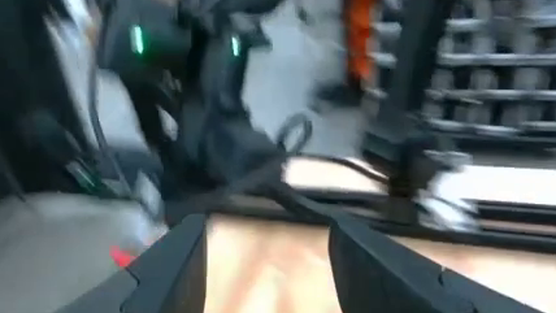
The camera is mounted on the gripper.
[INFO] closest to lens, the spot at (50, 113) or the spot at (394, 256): spot at (394, 256)
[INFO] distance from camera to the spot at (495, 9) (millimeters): 1907
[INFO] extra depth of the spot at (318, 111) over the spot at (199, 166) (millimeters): 2442
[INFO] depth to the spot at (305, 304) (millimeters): 523
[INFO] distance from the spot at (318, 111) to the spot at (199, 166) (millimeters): 2484
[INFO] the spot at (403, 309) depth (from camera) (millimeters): 71
